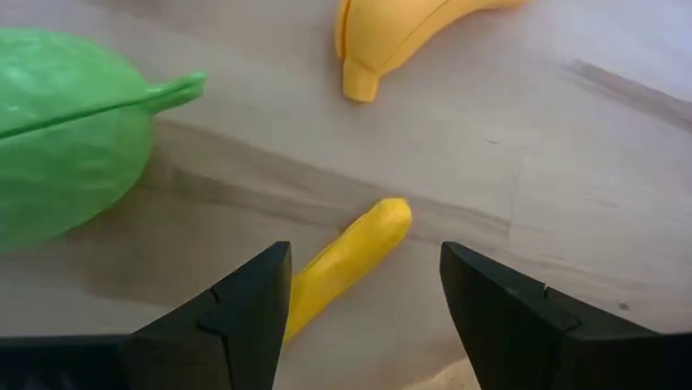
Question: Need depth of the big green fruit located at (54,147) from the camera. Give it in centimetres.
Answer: 7.7 cm

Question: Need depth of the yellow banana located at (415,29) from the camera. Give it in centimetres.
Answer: 12.1 cm

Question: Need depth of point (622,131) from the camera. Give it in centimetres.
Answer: 16.3 cm

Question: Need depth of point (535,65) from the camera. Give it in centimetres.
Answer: 15.4 cm

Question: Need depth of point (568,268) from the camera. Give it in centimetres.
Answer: 15.3 cm

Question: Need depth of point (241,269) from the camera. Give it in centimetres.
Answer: 8.5 cm

